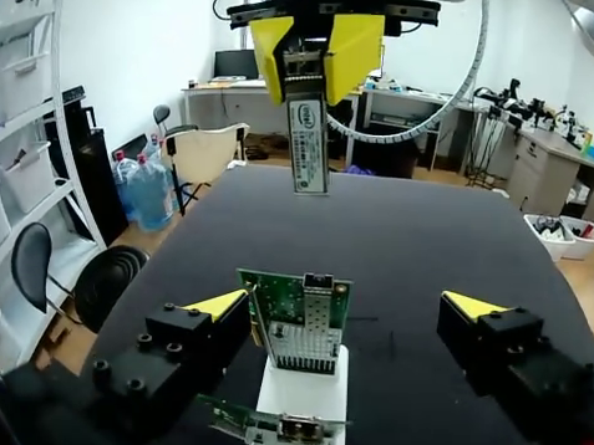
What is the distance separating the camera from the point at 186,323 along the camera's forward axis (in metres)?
0.074

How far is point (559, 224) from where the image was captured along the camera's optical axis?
1187 mm

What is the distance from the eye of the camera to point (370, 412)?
7.53 inches

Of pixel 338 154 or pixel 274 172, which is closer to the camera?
pixel 274 172

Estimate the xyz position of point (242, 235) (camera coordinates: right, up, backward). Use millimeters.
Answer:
(-87, -21, -408)

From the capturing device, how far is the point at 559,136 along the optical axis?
1.473 meters

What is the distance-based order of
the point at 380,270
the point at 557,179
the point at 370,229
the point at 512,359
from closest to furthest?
the point at 512,359 < the point at 380,270 < the point at 370,229 < the point at 557,179

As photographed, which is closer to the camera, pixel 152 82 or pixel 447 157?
pixel 152 82

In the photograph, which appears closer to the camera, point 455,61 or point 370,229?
point 370,229

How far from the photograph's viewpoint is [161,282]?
0.325 meters

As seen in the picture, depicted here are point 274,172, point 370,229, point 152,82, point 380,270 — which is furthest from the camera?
point 152,82

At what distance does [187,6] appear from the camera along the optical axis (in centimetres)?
186.2

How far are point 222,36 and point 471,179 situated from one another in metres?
3.324

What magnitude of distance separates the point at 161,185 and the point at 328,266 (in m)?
1.551

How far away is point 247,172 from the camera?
584mm

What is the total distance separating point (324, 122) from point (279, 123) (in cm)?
301.7

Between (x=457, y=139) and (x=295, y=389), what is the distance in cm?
289.2

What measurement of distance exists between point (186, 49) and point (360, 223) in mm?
2833

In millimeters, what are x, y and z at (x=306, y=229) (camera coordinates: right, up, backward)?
(16, -11, -421)

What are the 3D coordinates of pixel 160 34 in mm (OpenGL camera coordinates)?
(-1401, 1682, -1742)

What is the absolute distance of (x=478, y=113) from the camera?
6.174ft

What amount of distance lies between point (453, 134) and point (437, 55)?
90.1 centimetres

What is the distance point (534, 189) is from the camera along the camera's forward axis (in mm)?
1219
